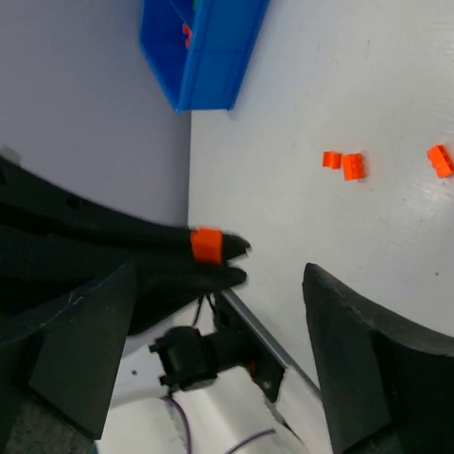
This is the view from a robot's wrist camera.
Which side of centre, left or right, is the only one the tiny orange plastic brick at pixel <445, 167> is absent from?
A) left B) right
A
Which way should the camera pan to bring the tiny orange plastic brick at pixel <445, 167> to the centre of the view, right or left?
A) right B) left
A
